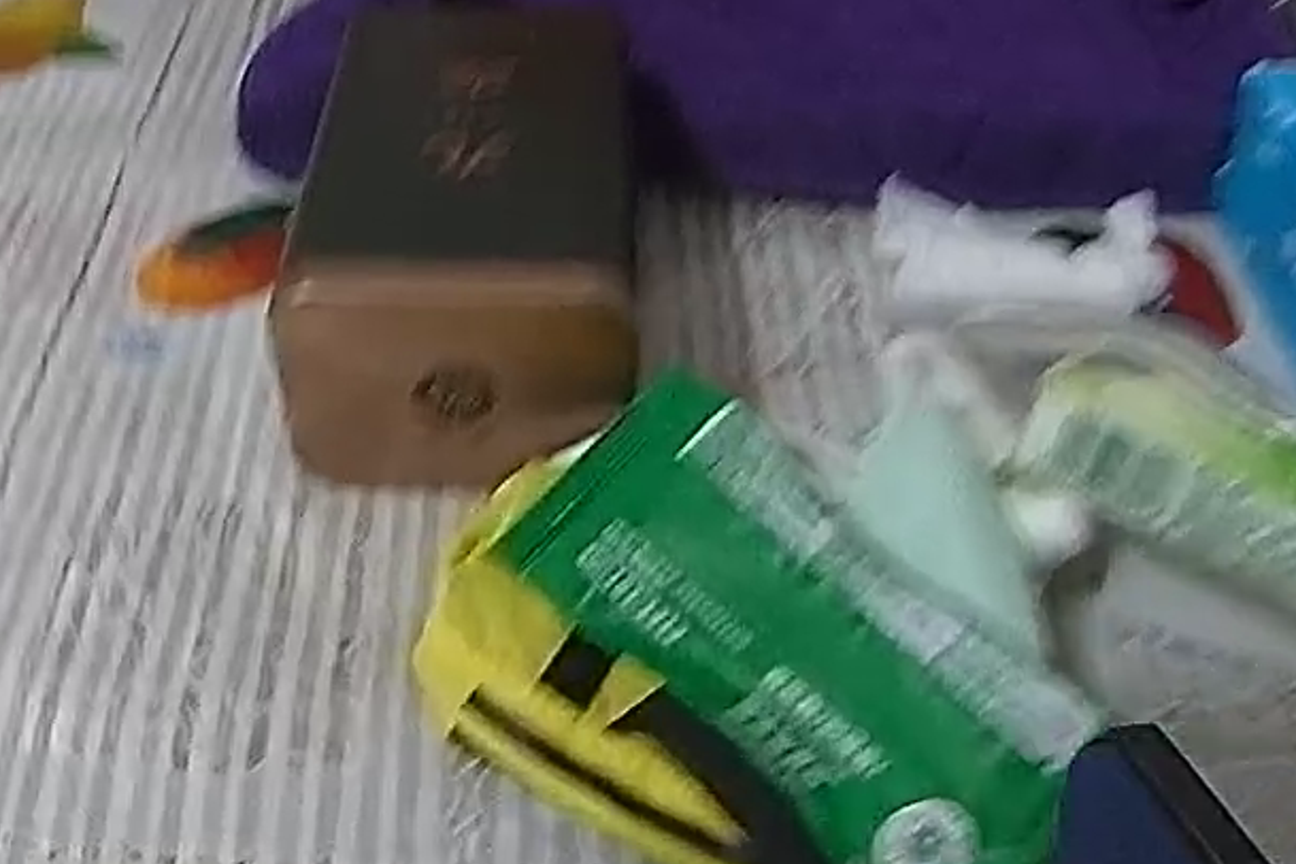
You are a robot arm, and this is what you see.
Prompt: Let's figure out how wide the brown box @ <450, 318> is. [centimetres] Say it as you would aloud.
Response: seven centimetres

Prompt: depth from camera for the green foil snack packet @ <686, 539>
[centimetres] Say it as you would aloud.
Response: twenty-five centimetres

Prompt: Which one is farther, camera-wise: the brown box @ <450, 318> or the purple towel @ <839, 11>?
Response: the purple towel

